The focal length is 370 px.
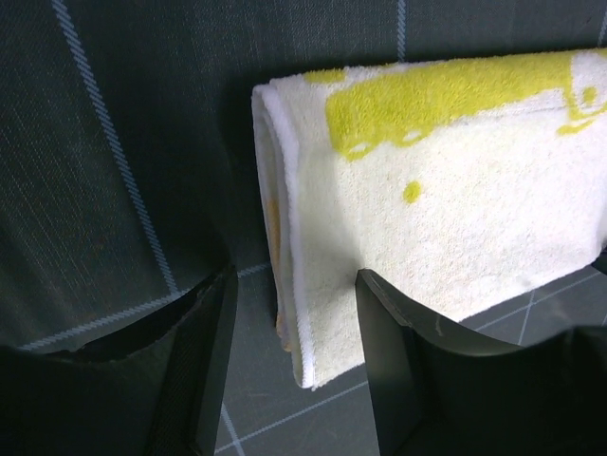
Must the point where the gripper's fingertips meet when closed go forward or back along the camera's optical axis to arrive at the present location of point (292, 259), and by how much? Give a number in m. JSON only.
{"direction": "back", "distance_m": 0.021}

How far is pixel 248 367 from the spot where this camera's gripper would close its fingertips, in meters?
0.06

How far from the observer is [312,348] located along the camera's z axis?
0.494ft

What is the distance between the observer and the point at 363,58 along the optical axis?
13.4 centimetres

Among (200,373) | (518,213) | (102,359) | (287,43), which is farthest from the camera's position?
(518,213)

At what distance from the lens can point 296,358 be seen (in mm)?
153

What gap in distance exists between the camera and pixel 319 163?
0.12 m

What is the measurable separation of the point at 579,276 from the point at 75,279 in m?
0.32

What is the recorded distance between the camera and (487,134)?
0.15 metres

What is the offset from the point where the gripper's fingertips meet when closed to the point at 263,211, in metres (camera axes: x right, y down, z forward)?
(-0.013, -0.026, -0.003)

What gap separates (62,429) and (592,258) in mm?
277

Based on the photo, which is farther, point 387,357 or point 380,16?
point 380,16

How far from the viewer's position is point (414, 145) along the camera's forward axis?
13.4 cm

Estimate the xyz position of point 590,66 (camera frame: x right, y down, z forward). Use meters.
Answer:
(0.116, -0.066, 0.149)

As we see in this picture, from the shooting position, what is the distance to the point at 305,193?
0.12 meters

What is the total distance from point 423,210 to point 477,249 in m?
0.05

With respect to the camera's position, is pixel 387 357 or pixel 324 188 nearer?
pixel 387 357

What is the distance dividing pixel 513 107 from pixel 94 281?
16.9 cm

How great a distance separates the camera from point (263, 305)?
168 millimetres

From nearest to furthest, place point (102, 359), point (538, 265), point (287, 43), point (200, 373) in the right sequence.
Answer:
point (102, 359) → point (200, 373) → point (287, 43) → point (538, 265)

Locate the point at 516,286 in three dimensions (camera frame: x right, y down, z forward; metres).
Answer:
(0.117, 0.031, 0.205)

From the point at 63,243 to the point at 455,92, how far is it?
143 millimetres

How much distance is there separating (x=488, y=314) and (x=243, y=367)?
0.543 ft

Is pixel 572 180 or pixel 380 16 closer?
pixel 380 16

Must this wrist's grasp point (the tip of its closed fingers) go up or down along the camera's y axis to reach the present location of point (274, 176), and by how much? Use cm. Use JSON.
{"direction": "up", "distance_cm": 3.6}

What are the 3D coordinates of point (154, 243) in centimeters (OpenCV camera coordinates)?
(-5.5, 0.5, 13.6)

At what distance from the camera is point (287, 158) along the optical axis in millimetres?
110
